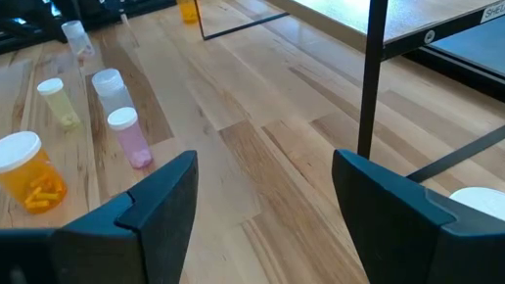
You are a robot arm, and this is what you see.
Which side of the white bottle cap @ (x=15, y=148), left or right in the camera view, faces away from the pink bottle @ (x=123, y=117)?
Left

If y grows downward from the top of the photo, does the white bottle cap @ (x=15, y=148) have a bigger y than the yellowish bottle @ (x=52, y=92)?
Yes

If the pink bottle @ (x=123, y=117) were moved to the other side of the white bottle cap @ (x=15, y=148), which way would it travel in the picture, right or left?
Left

